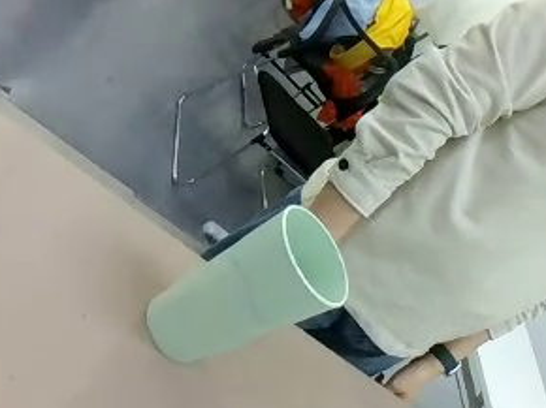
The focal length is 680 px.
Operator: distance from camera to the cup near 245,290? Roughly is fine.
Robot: approximately 52 cm
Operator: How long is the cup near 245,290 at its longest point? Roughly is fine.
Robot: approximately 17 cm
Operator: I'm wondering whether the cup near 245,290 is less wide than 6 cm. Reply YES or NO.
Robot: NO
